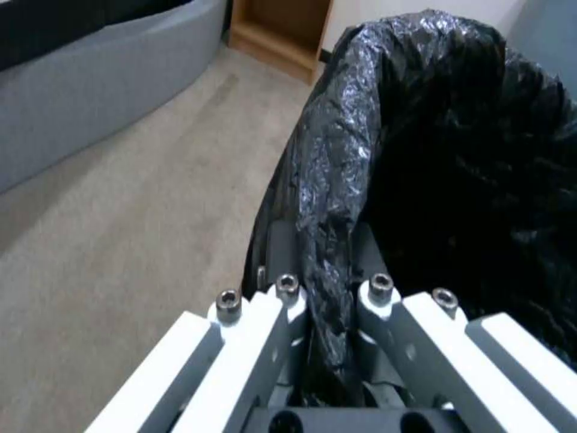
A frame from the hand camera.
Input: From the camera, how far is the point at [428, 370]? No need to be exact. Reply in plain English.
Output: The camera is separated from the point at [428, 370] by 7 centimetres.
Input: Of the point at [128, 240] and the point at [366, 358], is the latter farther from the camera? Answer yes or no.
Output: no
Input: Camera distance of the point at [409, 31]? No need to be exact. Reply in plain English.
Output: The image puts the point at [409, 31] at a depth of 14 centimetres.
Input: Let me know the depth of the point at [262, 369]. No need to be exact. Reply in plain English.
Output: The point at [262, 369] is at a depth of 7 centimetres.
